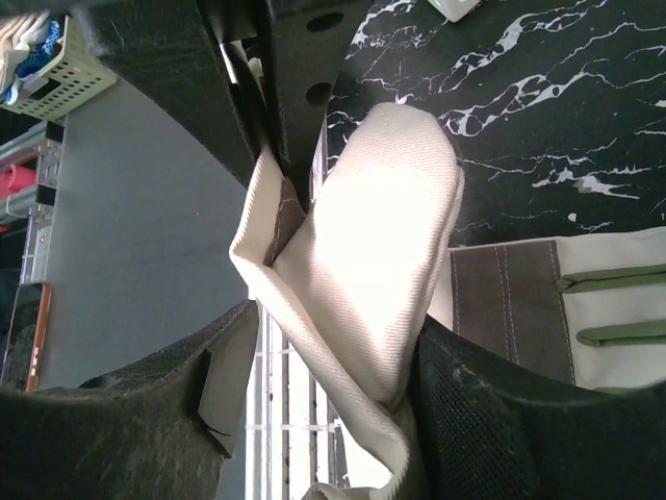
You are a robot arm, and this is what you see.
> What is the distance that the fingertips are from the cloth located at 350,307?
Estimated at 34 millimeters.
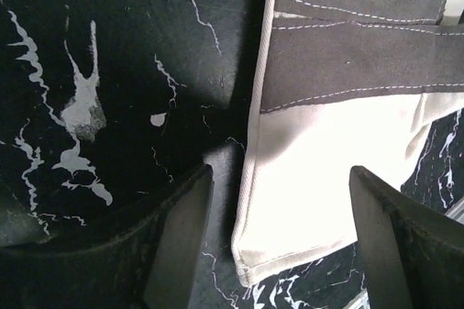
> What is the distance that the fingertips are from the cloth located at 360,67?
Estimated at 69 millimeters.
